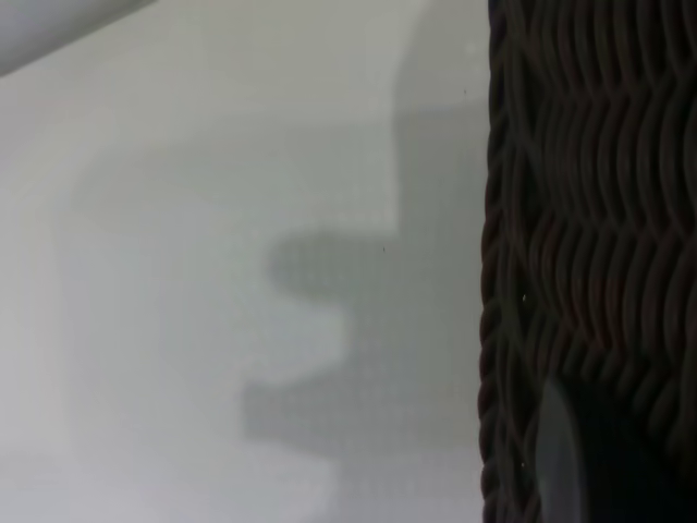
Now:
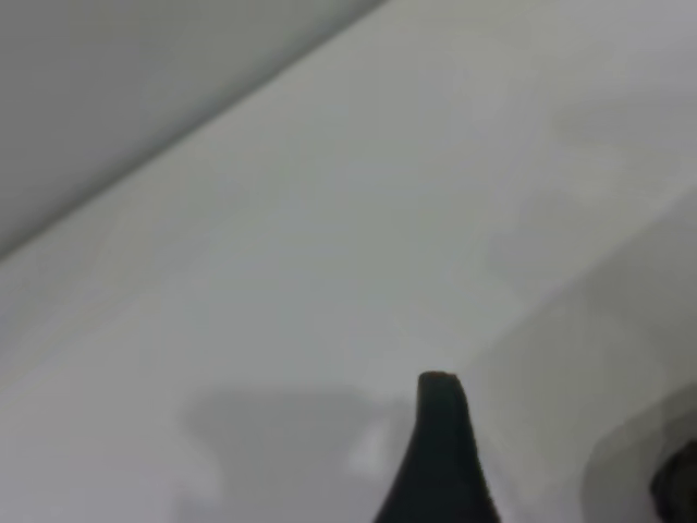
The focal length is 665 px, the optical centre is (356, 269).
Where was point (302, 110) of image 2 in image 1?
out of view
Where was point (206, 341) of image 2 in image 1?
[188, 217]
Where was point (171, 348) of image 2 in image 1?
[147, 217]
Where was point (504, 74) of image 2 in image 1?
out of view
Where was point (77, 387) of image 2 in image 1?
[37, 240]
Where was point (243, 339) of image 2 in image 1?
[231, 224]
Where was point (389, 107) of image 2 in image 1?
out of view
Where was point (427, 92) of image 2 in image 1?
out of view
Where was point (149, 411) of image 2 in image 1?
[111, 285]
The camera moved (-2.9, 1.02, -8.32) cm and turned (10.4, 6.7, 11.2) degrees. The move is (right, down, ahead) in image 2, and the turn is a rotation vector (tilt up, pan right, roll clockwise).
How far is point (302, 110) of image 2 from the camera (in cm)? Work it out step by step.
Same point in image 1: out of view, so can't triangulate
Depth: about 45.0 cm
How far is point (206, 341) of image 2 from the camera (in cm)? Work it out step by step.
Same point in image 1: (188, 217)
Lens distortion: small
With the camera's turn undone = (188, 217) rotated by (-10.4, -6.7, -11.2) degrees = (106, 381)
Parallax in x = 106 - 206 = -100 px
Pixels from centre = 106 - 356 = -250 px
Depth = (focal length * move right - pixels from centre * move ahead) / parallax = (665 * (-2.9) - (-250) * (-8.32)) / (-100) = (-1928.5 - 2080) / (-100) = -4008.5 / (-100) = 40.1 cm
